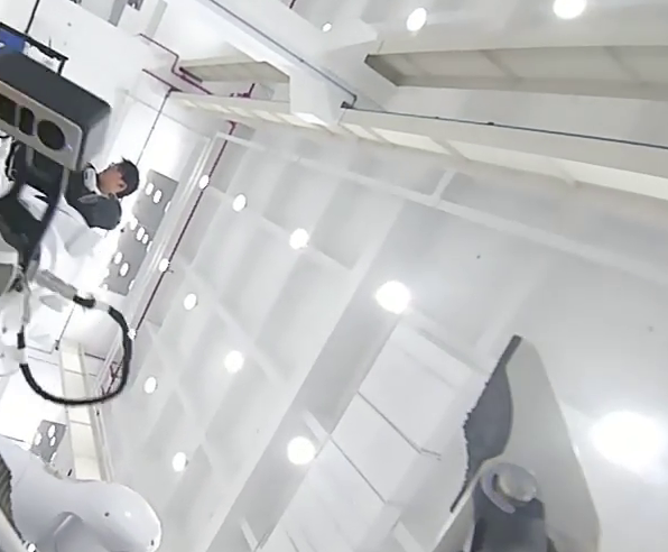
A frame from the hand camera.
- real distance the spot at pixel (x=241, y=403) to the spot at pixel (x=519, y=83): 4.63 metres.
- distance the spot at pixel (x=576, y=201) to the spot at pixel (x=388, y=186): 2.06 metres.
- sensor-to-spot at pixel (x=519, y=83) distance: 5.54 metres.
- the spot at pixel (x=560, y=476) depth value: 0.09 metres.
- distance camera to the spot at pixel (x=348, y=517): 4.92 metres.
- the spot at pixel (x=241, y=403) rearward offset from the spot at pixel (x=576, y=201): 2.10 metres.
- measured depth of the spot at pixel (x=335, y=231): 6.60 metres.
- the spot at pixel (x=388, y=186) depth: 6.19 metres.
